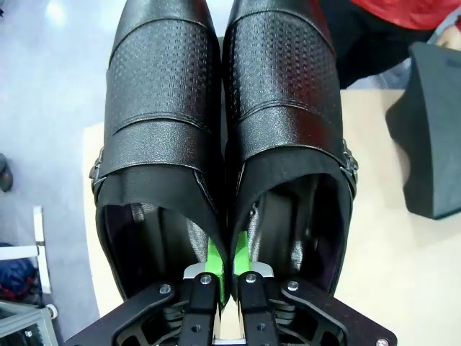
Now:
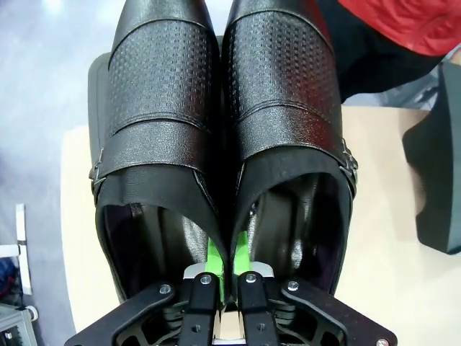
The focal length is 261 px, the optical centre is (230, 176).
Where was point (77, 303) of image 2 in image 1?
[99, 276]
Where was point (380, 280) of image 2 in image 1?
[371, 246]
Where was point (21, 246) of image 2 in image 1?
[40, 247]
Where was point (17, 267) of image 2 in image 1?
[36, 268]
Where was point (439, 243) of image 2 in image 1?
[425, 211]
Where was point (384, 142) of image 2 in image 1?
[368, 120]
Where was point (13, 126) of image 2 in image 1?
[26, 133]
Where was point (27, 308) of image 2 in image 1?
[47, 306]
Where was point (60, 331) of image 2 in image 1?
[79, 327]
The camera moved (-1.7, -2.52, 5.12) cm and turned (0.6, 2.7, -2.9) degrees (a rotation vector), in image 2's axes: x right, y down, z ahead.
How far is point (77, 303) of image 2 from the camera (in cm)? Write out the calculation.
Match in image 1: (99, 276)
Lens distortion: too large to triangulate
Depth by eye: about 28.0 cm
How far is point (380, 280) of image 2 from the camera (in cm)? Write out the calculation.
Match in image 1: (371, 246)
Lens distortion: too large to triangulate
Depth by eye: about 29.5 cm
